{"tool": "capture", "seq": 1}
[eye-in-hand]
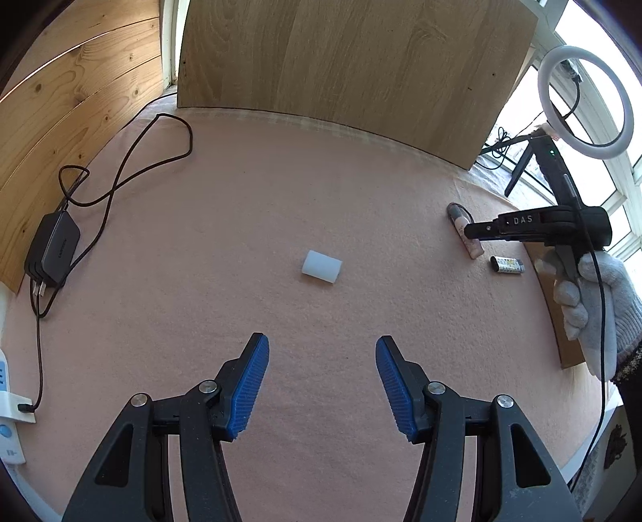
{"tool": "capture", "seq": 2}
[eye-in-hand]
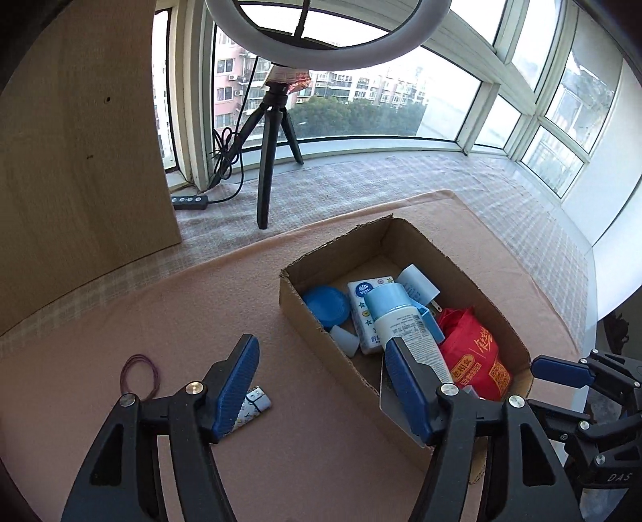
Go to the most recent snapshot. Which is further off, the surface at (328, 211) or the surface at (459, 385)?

The surface at (328, 211) sits farther back.

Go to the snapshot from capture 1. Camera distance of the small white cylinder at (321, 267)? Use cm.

Somewhere near 19.5 cm.

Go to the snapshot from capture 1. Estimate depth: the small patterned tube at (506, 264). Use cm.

Estimated at 26.8 cm.

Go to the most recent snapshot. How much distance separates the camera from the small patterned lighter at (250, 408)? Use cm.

Estimated at 18.1 cm.

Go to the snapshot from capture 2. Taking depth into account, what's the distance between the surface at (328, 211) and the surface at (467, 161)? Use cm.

Approximately 66.9 cm.

